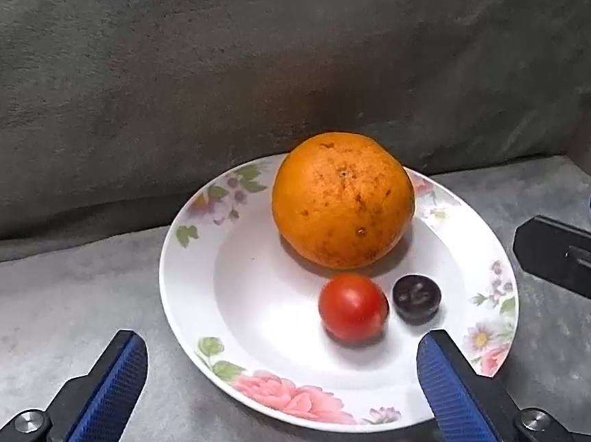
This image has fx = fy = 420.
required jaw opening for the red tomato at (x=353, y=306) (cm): 3.2
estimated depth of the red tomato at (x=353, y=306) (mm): 179
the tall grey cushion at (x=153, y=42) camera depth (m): 0.174
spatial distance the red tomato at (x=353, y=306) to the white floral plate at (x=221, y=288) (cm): 6.6
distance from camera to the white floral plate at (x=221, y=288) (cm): 20.3
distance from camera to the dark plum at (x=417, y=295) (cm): 19.7
